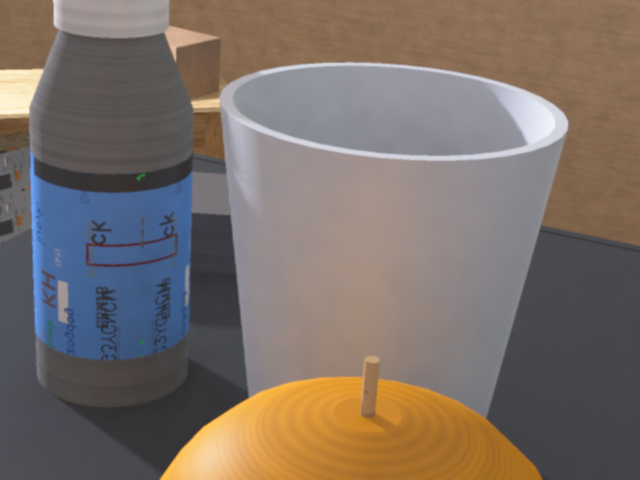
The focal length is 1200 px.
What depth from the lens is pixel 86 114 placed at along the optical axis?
12.08 inches

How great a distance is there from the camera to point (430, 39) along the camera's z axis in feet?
13.32

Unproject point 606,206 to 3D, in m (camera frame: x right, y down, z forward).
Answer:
(0.946, -0.111, 3.966)

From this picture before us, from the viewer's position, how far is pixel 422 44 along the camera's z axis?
4.08m

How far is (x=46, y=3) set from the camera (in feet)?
15.55

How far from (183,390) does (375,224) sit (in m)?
0.12

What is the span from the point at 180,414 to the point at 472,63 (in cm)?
378.0

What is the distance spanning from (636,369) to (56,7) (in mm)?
208

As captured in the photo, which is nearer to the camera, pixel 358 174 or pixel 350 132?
pixel 358 174

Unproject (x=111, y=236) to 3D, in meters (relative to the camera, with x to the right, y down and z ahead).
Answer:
(-0.055, -0.001, 0.318)

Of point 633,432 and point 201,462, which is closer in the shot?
point 201,462

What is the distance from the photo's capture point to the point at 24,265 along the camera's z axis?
0.42 meters

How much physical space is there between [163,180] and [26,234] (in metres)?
0.15

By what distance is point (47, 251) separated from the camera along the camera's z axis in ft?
1.07

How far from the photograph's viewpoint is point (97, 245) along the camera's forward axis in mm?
319

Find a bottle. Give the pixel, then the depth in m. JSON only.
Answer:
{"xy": [111, 206], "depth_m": 0.315}

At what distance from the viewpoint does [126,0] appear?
0.30 meters

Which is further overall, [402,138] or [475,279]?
[402,138]
